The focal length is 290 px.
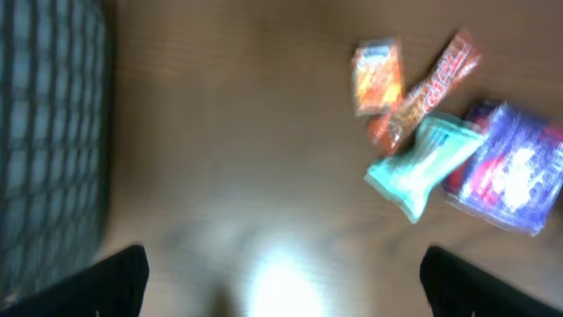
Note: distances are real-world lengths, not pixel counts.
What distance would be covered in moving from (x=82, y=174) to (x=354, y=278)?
359 millimetres

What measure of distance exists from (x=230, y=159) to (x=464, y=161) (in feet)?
0.980

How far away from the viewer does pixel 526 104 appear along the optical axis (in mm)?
396

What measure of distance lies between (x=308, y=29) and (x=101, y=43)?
250 millimetres

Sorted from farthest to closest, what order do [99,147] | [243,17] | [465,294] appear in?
1. [243,17]
2. [99,147]
3. [465,294]

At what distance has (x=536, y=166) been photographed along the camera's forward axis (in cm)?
33.8

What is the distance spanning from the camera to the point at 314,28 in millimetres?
379

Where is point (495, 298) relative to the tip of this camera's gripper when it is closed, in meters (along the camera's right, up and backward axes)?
(0.048, 0.003, 0.033)

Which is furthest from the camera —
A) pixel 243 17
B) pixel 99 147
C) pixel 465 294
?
pixel 243 17

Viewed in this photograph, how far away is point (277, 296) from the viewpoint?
392 mm

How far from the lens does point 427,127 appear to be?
368 millimetres

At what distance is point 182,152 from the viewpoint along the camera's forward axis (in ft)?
1.241

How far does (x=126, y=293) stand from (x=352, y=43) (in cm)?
38.3

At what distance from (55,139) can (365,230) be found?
36.5 cm

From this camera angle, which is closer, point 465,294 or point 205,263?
point 465,294

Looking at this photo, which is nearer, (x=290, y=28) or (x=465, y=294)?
(x=465, y=294)

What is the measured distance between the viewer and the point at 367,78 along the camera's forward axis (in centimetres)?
35.4

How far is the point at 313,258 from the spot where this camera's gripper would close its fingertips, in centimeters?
31.7

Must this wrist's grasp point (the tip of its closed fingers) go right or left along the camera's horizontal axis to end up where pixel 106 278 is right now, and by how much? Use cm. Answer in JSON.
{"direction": "left", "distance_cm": 4.5}

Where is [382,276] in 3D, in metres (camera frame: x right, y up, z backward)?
(0.138, -0.163, -0.397)

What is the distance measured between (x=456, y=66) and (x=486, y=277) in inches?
14.89

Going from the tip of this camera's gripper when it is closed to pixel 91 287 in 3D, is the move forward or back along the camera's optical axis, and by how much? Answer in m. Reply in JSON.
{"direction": "back", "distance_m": 0.026}

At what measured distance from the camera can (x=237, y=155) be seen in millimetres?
382

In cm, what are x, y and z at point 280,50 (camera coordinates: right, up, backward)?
(-0.4, 14.4, -37.9)

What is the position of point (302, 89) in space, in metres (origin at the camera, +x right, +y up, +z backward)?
(0.025, 0.093, -0.382)

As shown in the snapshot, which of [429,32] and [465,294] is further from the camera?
[429,32]

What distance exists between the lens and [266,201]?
15.19 inches
